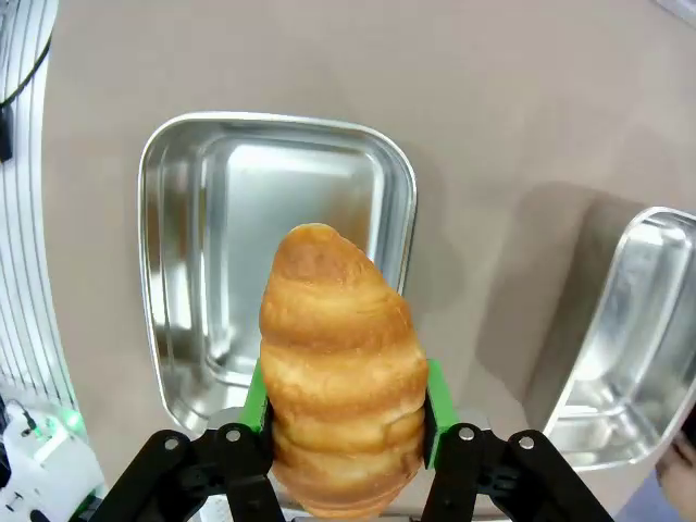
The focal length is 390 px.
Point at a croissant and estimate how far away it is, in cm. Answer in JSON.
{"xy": [344, 367], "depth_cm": 10.4}
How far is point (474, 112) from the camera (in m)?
0.20
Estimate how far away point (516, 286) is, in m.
0.23
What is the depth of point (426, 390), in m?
0.12
